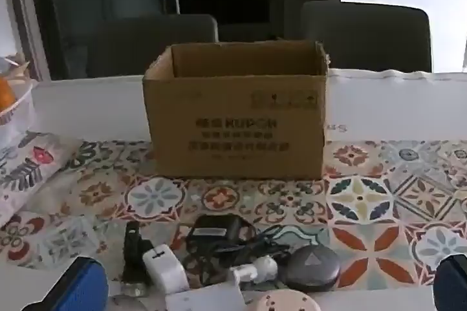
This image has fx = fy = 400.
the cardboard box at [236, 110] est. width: 22.7 cm
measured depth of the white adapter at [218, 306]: 36.0 cm
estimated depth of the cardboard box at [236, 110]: 49.6 cm
